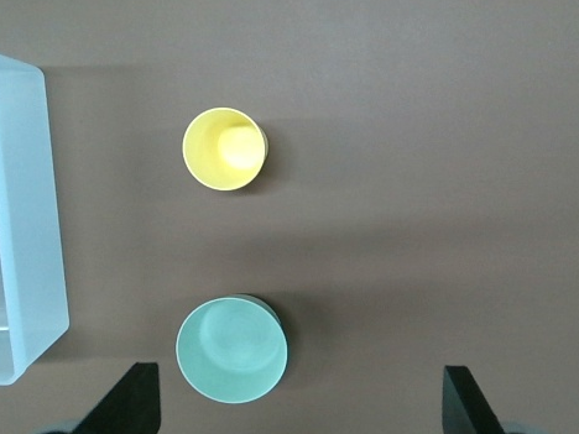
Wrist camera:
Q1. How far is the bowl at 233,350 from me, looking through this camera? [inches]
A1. 22 inches

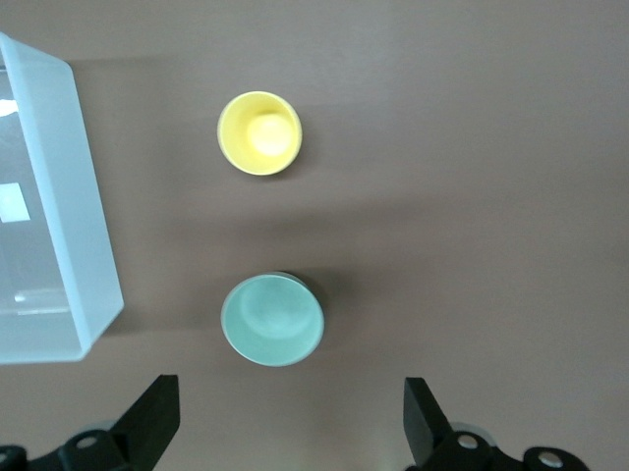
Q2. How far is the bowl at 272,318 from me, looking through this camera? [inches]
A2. 19 inches

